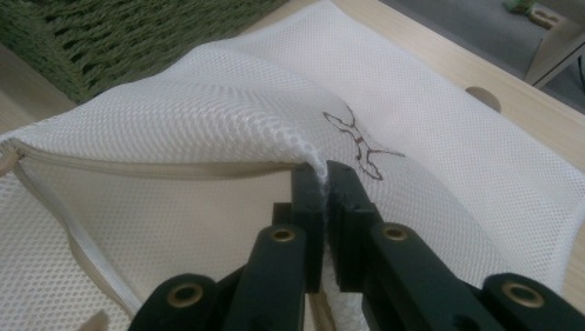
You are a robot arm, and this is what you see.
- The point at (366, 51) and the point at (370, 232): distance in cm? Leave out the unit.
= 34.6
- Is the point at (370, 232) at less than 3 cm from the camera? (Y/N)
= N
- Can you tell how far the point at (366, 51) is from the camera in cm? Leave out the unit.
= 36.9
- What's the range from the camera to the point at (152, 240) in cm? Leave out the unit.
= 22.2
- What's the distance from my viewpoint to the point at (326, 64) in cm? Leave out the unit.
= 34.8
- From where this photo was taken, how far away is the point at (95, 71) in cm? Leave out the unit.
= 24.0
- Please report the distance between the lens and the point at (80, 214). I need it in cm. Leave out the unit.
= 21.1
